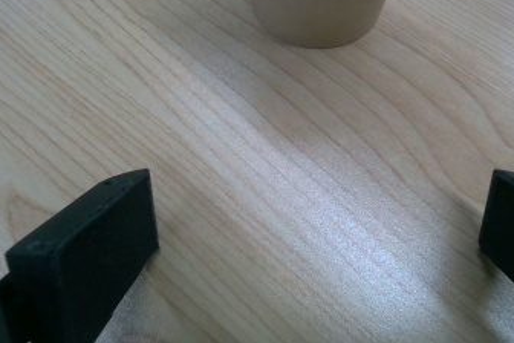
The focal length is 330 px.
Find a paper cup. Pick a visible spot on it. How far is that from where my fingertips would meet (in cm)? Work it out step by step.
Where the fingertips would meet: at (313, 179), depth ≈ 11.2 cm
Paper cup: at (318, 6), depth ≈ 10.8 cm
Ahead = object depth - fingertip depth = 10.8 - 11.2 = -0.4 cm
Right of the fingertips ≈ 0.2 cm
Down from the fingertips ≈ -5.7 cm
Total distance = √(ahead² + right² + down²) = √((-0.4)² + 0.2² + (-5.7)²) = 5.7 cm
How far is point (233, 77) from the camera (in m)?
0.12
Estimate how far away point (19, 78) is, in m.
0.12
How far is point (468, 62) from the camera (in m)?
0.12
